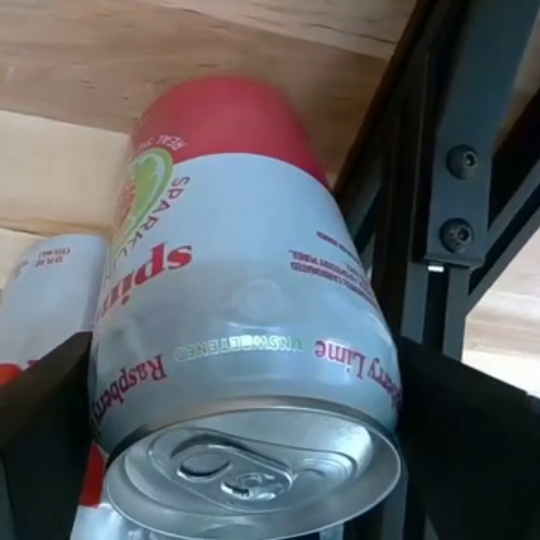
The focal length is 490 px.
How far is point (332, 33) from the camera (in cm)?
14.8
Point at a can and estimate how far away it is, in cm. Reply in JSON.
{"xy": [245, 374], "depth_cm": 7.5}
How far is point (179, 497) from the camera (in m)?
0.094
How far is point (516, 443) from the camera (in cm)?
6.5
